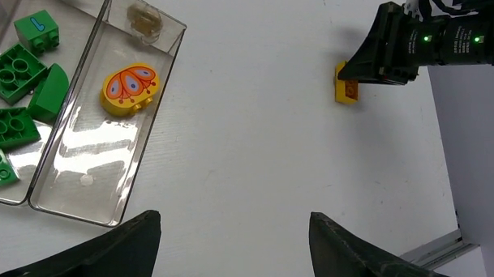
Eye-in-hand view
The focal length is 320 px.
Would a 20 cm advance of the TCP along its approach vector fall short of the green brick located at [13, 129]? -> No
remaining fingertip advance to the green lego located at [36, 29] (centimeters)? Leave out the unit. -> 22.0
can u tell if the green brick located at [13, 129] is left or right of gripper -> left
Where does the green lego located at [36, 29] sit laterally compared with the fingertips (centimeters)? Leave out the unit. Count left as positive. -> 19.4
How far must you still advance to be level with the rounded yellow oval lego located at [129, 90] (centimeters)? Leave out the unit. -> 20.8
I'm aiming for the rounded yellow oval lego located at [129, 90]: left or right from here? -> left
